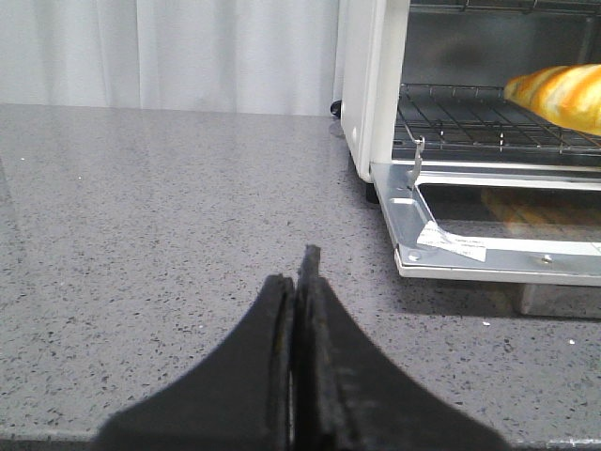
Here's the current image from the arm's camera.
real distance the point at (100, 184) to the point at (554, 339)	395 millimeters
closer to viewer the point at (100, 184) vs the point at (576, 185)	the point at (576, 185)
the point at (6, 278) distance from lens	291 millimeters
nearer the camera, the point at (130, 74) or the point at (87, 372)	the point at (87, 372)
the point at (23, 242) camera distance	334 millimeters
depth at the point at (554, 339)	252 millimeters
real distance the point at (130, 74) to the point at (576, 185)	622 millimeters
